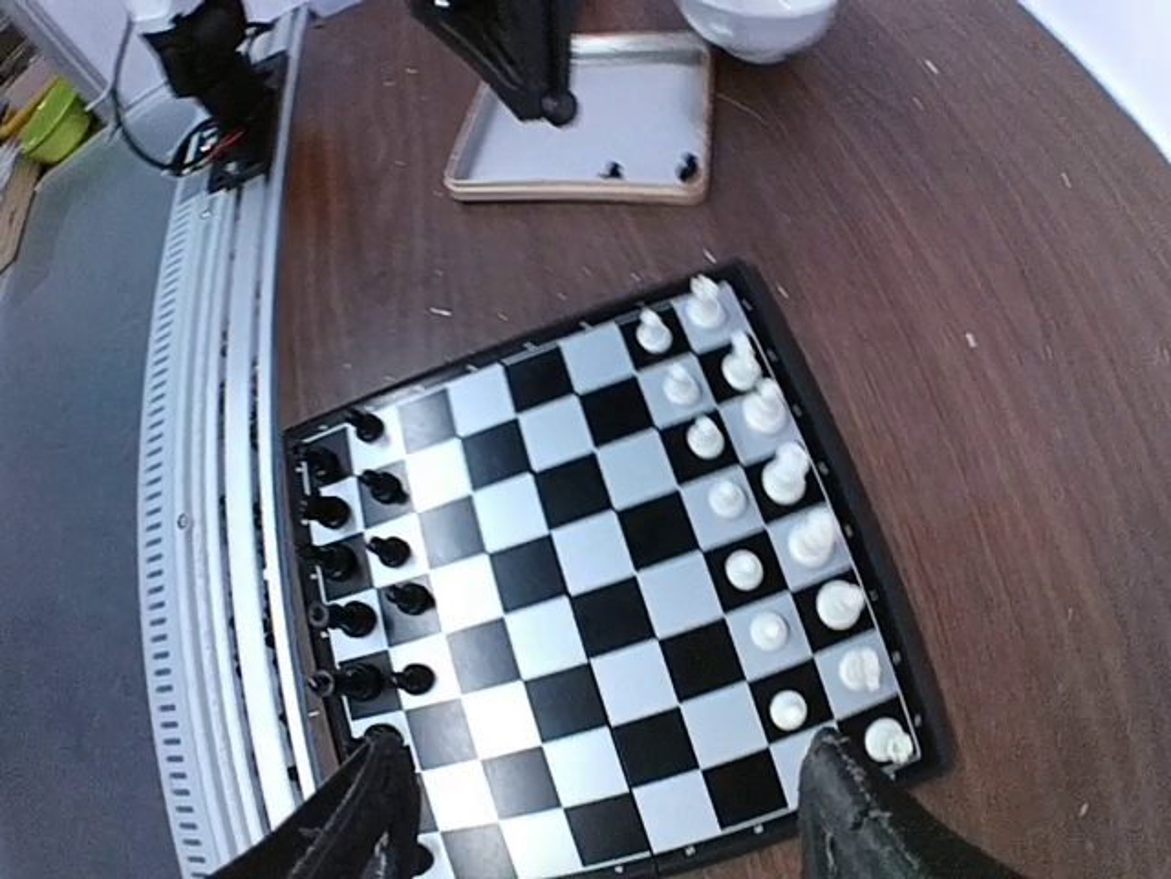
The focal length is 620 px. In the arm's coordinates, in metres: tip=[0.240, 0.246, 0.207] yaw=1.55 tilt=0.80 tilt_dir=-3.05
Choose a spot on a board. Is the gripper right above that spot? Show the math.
Board: pixel (591, 737)
Spot straight below the gripper: (649, 709)
Offset right in the image ~ -0.026 m
Offset up in the image ~ -0.013 m
Image right, in the arm's axes = (cos(yaw), sin(yaw)) = (cos(1.55), sin(1.55)) = (0.021, 1.000)
Image up, in the arm's axes = (-sin(yaw), cos(yaw)) = (-1.000, 0.021)
Move = offset right * image right + offset up * image up = -0.026 * (0.021, 1.000) + (-0.013) * (-1.000, 0.021) = (0.012, -0.026) m
New position = tip + move = (0.240, 0.246) + (0.012, -0.026) = (0.252, 0.220) m
Length of the move = sqrt(0.012**2 + (-0.026)**2) = 0.029 m
Lined up (within 0.02 m)? 0.029 >= 0.02, so no
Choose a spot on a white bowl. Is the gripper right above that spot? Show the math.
White bowl: pixel (762, 32)
Spot straight below the gripper: (649, 709)
Offset right in the image ~ 0.100 m
Offset up in the image ~ 0.397 m
Image right, in the arm's axes = (cos(yaw), sin(yaw)) = (cos(1.55), sin(1.55)) = (0.021, 1.000)
Image up, in the arm's axes = (-sin(yaw), cos(yaw)) = (-1.000, 0.021)
Move = offset right * image right + offset up * image up = 0.100 * (0.021, 1.000) + 0.397 * (-1.000, 0.021) = (-0.395, 0.108) m
New position = tip + move = (0.240, 0.246) + (-0.395, 0.108) = (-0.155, 0.354) m
Length of the move = sqrt((-0.395)**2 + 0.108**2) = 0.409 m
Lined up (within 0.02 m)? 0.409 >= 0.02, so no
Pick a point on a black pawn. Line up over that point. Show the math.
Black pawn: pixel (352, 618)
Spot straight below the gripper: (649, 709)
Offset right in the image ~ -0.142 m
Offset up in the image ~ 0.039 m
Image right, in the arm's axes = (cos(yaw), sin(yaw)) = (cos(1.55), sin(1.55)) = (0.021, 1.000)
Image up, in the arm's axes = (-sin(yaw), cos(yaw)) = (-1.000, 0.021)
Move = offset right * image right + offset up * image up = -0.142 * (0.021, 1.000) + 0.039 * (-1.000, 0.021) = (-0.042, -0.141) m
New position = tip + move = (0.240, 0.246) + (-0.042, -0.141) = (0.198, 0.105) m
Length of the move = sqrt((-0.042)**2 + (-0.141)**2) = 0.147 m
Lined up to begin with (within 0.02 m)? 0.147 >= 0.02, so no
